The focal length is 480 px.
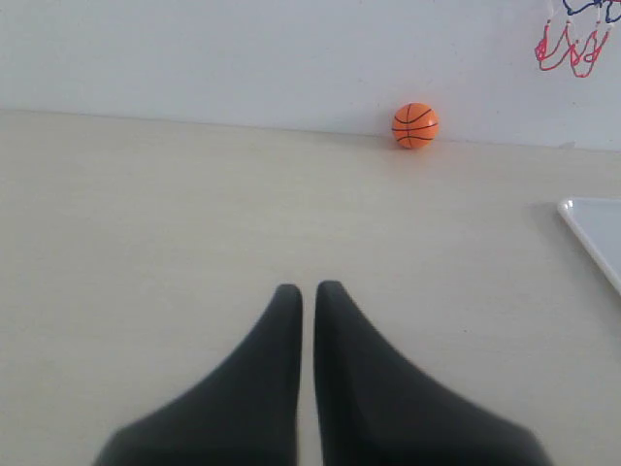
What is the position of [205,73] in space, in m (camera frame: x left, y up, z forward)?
(0.141, 0.189, 0.655)

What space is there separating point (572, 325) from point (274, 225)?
0.916 feet

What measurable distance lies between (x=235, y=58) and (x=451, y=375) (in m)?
0.482

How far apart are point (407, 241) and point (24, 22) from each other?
22.15 inches

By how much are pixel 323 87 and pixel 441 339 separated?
0.403 m

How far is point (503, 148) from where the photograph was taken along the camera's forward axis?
0.695m

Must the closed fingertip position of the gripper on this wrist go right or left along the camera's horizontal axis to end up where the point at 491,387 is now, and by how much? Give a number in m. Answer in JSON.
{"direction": "right", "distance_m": 0.126}

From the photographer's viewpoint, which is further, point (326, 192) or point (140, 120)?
point (140, 120)

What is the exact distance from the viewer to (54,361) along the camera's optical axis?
33.7cm

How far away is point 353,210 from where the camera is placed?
1.713 feet

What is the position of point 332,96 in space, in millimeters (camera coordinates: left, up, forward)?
(-33, 160, 667)

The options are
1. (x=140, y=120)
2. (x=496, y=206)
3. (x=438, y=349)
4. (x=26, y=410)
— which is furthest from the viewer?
(x=140, y=120)

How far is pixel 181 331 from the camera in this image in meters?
0.365

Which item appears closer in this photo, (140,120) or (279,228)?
(279,228)

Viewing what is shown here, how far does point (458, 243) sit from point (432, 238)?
26 millimetres

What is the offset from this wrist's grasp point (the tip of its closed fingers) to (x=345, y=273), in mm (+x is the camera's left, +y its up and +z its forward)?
(-32, -24, 311)

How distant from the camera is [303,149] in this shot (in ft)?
2.130

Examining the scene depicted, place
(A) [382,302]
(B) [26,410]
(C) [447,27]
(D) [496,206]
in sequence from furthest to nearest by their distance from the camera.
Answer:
(C) [447,27] > (D) [496,206] > (A) [382,302] > (B) [26,410]

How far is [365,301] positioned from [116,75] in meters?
0.482

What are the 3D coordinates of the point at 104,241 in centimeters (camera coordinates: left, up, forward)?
(19.2, -2.8, 45.1)

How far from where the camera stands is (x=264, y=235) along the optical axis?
473mm

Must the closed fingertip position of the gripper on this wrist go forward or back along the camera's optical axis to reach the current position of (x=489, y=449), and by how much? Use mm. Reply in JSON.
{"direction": "back", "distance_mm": 67}

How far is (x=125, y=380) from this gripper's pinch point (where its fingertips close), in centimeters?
25.7

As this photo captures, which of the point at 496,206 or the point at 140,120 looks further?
the point at 140,120

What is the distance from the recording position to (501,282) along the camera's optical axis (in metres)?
0.432

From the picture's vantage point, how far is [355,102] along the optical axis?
2.205ft

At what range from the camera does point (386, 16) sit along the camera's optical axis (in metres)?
0.604
